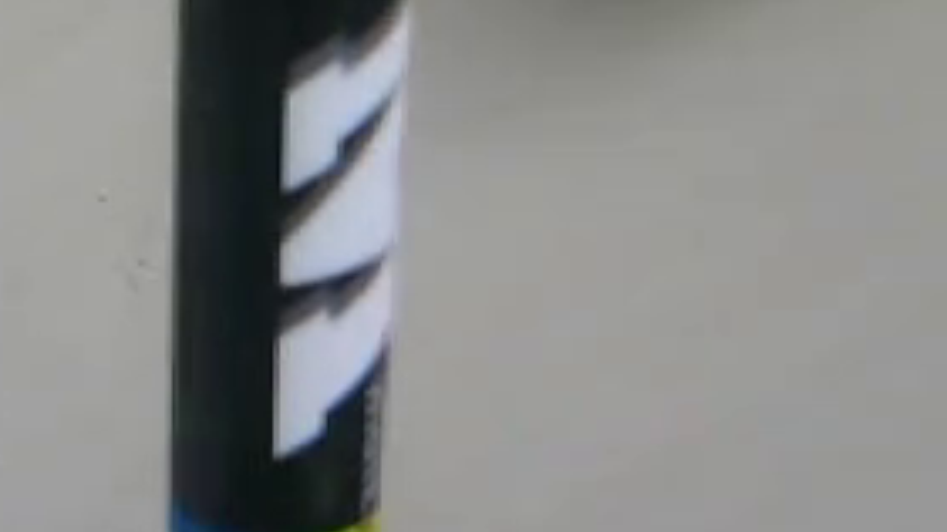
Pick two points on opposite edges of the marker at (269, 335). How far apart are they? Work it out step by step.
Actual size ≈ 1.4 cm
Edges: (173, 335), (389, 337)
Apparent size = √((389 - 173)² + (337 - 335)²) = 216 px
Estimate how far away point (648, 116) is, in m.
0.31
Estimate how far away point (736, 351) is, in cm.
30.8
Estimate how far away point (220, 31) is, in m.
0.10
